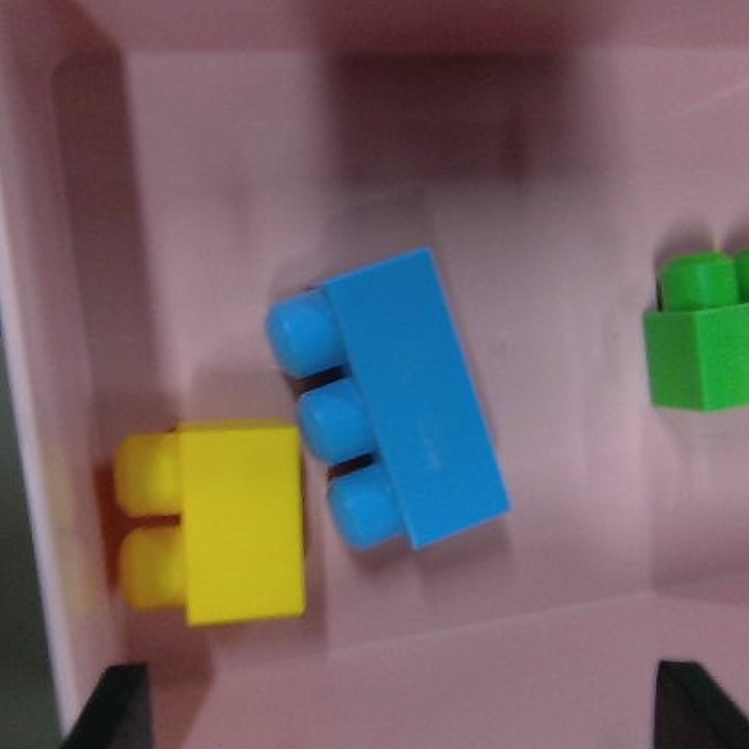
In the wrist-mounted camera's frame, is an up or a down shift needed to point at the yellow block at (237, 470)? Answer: Up
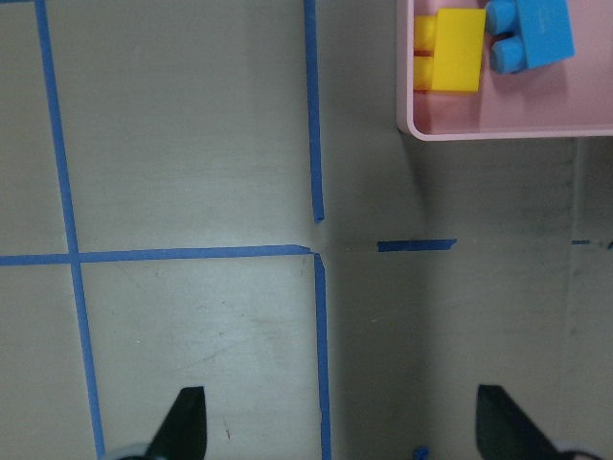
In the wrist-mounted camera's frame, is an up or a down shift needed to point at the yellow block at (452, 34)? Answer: Up
